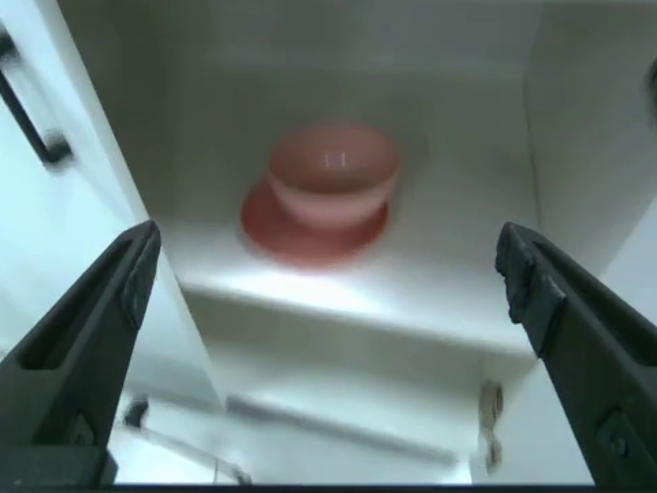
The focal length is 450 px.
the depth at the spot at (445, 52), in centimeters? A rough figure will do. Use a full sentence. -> In camera coordinates, the spot at (445, 52) has a depth of 70 cm.
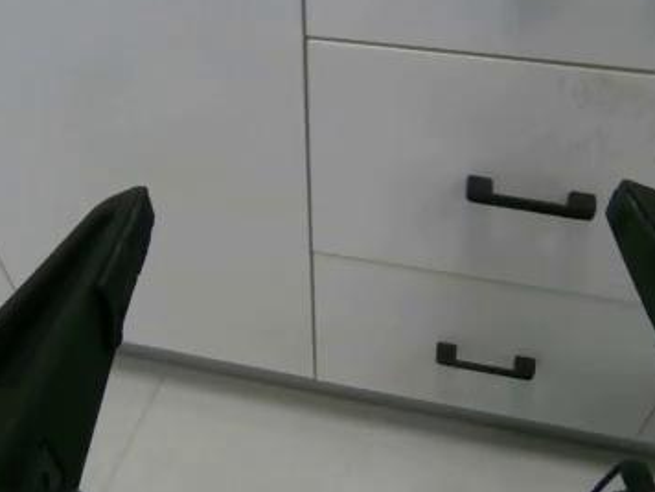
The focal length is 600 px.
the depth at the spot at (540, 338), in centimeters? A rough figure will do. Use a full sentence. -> In camera coordinates, the spot at (540, 338) has a depth of 60 cm.
